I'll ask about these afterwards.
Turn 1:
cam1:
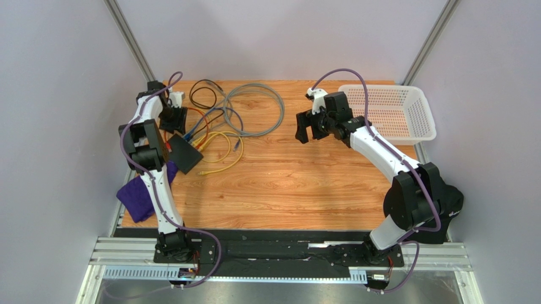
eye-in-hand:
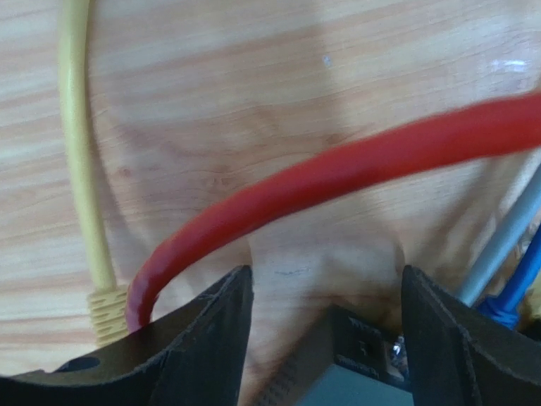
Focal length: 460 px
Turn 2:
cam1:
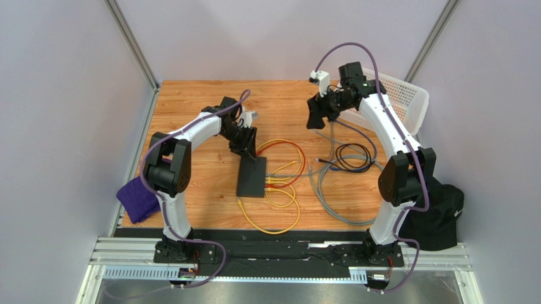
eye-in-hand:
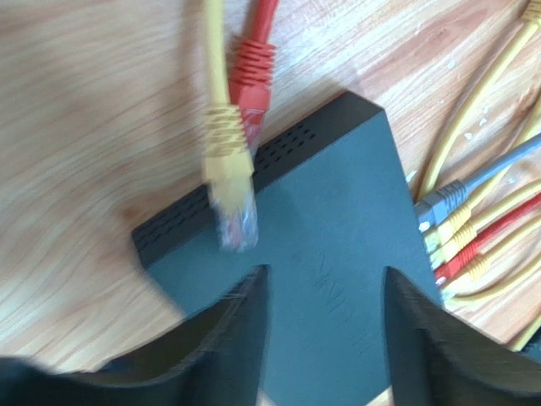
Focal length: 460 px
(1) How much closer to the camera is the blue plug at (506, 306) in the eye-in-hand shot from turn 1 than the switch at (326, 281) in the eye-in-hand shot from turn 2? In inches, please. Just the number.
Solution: 2
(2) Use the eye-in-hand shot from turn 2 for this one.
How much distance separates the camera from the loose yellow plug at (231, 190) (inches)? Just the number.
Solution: 6
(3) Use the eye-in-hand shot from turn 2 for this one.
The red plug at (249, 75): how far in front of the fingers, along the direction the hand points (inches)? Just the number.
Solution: 2
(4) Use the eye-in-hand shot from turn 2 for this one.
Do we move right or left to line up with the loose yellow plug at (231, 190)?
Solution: left
